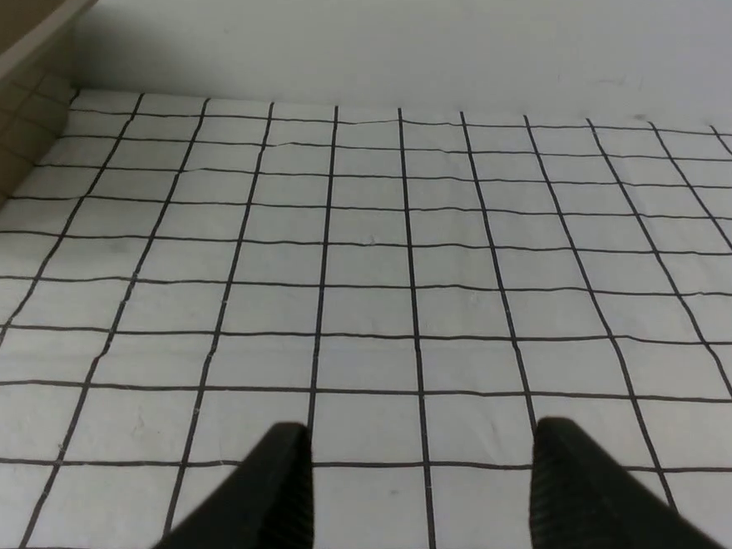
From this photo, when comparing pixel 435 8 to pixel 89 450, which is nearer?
pixel 89 450

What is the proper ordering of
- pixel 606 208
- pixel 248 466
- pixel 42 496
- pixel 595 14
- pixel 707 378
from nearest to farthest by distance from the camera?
pixel 248 466 < pixel 42 496 < pixel 707 378 < pixel 606 208 < pixel 595 14

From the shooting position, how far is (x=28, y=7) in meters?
0.52

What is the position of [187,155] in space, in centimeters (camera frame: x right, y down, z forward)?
(-12.9, -8.6, 55.4)

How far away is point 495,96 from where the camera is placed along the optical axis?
63.0 cm

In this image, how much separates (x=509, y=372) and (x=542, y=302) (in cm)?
6.6

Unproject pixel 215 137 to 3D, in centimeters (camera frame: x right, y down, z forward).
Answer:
(-11.4, -10.4, 57.9)

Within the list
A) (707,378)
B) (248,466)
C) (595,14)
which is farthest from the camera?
(595,14)

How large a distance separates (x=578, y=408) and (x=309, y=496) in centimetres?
27.2

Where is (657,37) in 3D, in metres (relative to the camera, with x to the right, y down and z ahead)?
(0.231, -0.188, 0.594)

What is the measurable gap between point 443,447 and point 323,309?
0.371ft

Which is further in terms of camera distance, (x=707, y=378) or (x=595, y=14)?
(x=595, y=14)

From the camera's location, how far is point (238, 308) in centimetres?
41.0

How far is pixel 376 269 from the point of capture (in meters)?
0.44

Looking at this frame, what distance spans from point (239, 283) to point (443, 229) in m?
0.14

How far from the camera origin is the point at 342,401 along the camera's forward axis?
0.35 metres

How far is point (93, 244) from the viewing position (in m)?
0.45

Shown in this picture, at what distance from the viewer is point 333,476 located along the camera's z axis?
318 millimetres

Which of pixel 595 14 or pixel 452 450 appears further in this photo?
pixel 595 14

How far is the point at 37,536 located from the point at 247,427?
9.1 centimetres

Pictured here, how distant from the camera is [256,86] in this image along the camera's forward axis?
633 millimetres

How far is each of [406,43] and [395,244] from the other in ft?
0.71

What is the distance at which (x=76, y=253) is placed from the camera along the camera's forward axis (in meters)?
0.45
